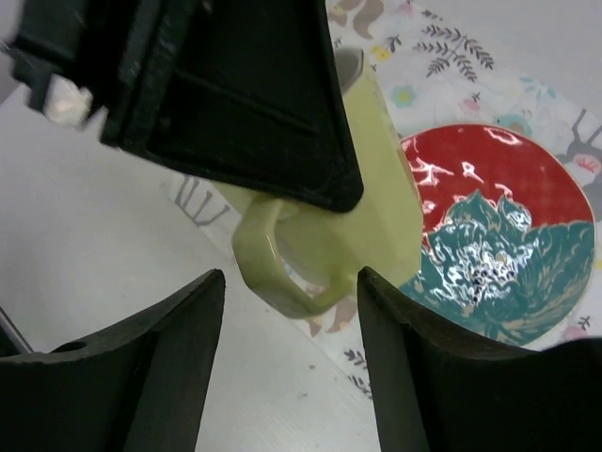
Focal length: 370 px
- Quick one: the handle at (x=279, y=275) nearer the lens than pixel (x=525, y=58)?
(A) Yes
(B) No
- A
- Is the camera more than 60 cm away from pixel (x=65, y=229)?
(A) Yes
(B) No
- B
- Depth of pixel (x=156, y=297) from the viewer?
(A) 19.8 cm
(B) 39.6 cm
- B
- whether pixel (x=56, y=113) is farther from the viewer than pixel (x=466, y=16)
(A) No
(B) Yes
- A
